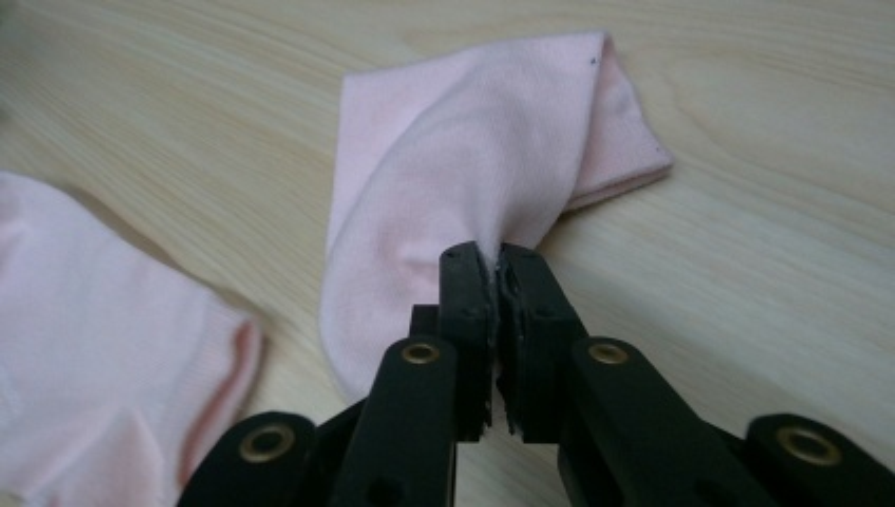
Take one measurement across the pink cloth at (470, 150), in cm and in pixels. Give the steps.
Real span ≈ 9.3 cm
Endpoints: (328, 255), (613, 46)
Span in the image = √((613 - 328)² + (255 - 46)²) = 353 px
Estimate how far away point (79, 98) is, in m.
0.21
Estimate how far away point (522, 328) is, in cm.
7.8
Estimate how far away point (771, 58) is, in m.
0.12
